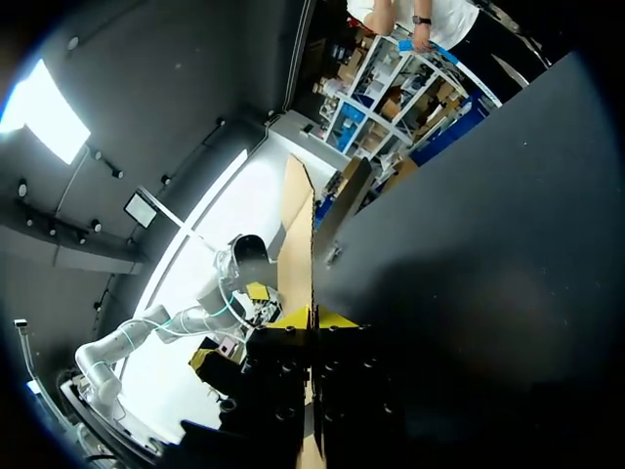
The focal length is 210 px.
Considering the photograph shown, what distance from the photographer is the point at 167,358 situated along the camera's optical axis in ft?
7.787

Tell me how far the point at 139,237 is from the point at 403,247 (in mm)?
4096

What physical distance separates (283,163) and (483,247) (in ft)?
12.793

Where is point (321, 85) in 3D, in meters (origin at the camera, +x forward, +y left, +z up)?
(2.612, -0.111, 2.334)

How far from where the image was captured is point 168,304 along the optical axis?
2732 millimetres

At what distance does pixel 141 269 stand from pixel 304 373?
4166 millimetres

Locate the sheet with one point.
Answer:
(299, 235)

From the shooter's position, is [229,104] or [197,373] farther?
[229,104]

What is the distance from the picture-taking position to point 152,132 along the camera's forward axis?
1934 mm

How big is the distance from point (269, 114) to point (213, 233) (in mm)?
2438

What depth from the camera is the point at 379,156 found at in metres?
3.382

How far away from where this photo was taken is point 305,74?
315.6 centimetres

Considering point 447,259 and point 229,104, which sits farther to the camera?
point 229,104

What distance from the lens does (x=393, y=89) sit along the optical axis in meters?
2.055

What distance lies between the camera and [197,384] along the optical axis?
2381 mm

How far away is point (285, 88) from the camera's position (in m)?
3.148

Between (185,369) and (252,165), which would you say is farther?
(252,165)

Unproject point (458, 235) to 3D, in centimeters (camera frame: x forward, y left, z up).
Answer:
(18.9, -16.0, -0.2)
